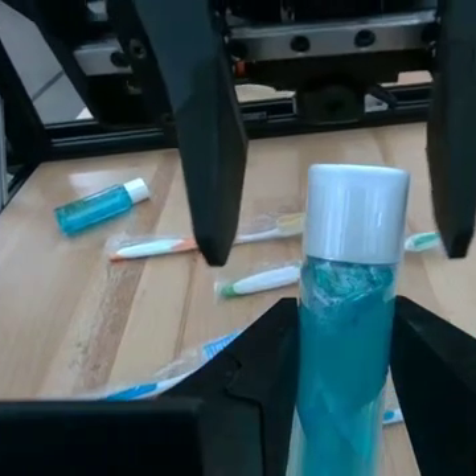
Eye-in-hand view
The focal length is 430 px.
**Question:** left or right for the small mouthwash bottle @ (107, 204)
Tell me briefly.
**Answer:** Left for the small mouthwash bottle @ (107, 204).

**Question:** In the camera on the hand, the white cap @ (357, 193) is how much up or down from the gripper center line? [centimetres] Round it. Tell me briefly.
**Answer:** 3 centimetres up in the tool frame.

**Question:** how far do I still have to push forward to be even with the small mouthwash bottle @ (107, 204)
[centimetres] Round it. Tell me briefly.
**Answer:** About 31 centimetres along the axis.

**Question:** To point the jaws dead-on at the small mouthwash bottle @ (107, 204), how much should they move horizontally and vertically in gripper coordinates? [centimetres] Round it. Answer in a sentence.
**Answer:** Go 20 centimetres left and 6 centimetres down.

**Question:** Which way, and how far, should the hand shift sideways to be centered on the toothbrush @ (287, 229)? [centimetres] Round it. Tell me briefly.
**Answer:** Roughly 2 centimetres left.

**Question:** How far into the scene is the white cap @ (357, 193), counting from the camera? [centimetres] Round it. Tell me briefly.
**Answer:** Roughly 9 centimetres.

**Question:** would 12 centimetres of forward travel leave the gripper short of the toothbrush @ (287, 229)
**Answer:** yes

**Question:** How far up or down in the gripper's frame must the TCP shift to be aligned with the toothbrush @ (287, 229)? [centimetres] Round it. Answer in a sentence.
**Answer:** You'd move 7 centimetres down.

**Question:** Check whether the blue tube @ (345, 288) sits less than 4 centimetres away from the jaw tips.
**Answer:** yes

